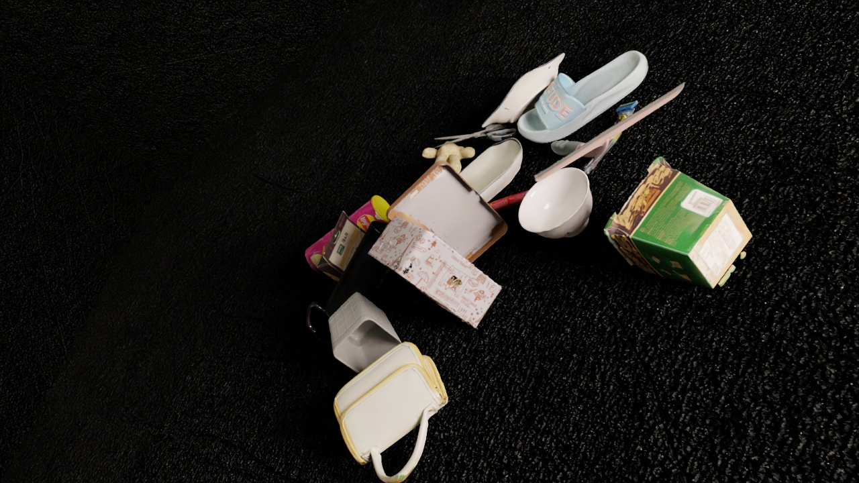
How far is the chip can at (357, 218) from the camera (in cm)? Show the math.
Opposite edges: (377, 195), (315, 270)
Actual size parallel to the image plane ≈ 21.4 cm
Size in pixels = √((377 - 315)² + (270 - 195)²) = 97 px
Focal length ≈ 620 px
Depth = focal length · actual size / size in pixels = 620 · 21.4 / 97 = 136.8 cm
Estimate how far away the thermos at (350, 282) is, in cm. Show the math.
Opposite edges: (386, 222), (307, 328)
Actual size parallel to the image plane ≈ 24.2 cm
Size in pixels = √((386 - 307)² + (328 - 222)²) = 132 px
Depth = focal length · actual size / size in pixels = 620 · 24.2 / 132 = 113.7 cm
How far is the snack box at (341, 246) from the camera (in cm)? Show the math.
Opposite edges: (353, 222), (327, 274)
Actual size parallel to the image plane ≈ 11.9 cm
Size in pixels = √((353 - 327)² + (274 - 222)²) = 58 px
Depth = focal length · actual size / size in pixels = 620 · 11.9 / 58 = 127.2 cm
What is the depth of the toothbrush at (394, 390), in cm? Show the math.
Opposite edges: (394, 347), (397, 441)
Actual size parallel to the image plane ≈ 14.8 cm
Size in pixels = √((397 - 394)² + (441 - 347)²) = 94 px
Depth = focal length · actual size / size in pixels = 620 · 14.8 / 94 = 97.6 cm
